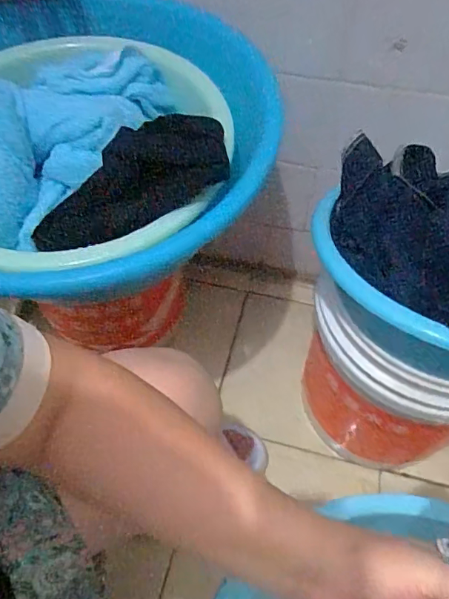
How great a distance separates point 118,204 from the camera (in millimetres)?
521

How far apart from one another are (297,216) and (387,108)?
10.05 inches

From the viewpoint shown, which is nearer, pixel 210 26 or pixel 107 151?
pixel 107 151

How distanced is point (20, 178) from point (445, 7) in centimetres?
55.7

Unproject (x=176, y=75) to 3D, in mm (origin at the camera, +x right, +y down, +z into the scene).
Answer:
(-56, -263, 575)

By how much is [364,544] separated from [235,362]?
0.78m

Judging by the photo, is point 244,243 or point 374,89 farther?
point 244,243

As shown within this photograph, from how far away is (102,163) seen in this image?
1.675ft

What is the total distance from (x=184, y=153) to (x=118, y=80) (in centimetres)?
14.7

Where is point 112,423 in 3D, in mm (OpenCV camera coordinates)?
(-73, 80, 313)

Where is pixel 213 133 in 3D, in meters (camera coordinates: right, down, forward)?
(-0.011, -0.167, 0.493)

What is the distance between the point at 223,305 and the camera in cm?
108.2

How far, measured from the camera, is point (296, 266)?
1002 millimetres

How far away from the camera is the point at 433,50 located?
0.66m

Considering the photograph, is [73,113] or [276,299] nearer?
[73,113]

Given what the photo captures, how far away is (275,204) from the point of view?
35.71 inches

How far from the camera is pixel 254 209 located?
0.93 metres

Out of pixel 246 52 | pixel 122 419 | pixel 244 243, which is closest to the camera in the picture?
pixel 122 419

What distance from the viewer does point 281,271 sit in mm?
1019

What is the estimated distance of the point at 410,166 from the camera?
60.2 centimetres

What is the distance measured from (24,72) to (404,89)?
50.4 cm

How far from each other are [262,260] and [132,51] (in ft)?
1.71

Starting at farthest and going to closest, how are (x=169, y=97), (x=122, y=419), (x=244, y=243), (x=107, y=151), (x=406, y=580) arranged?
1. (x=244, y=243)
2. (x=169, y=97)
3. (x=107, y=151)
4. (x=122, y=419)
5. (x=406, y=580)
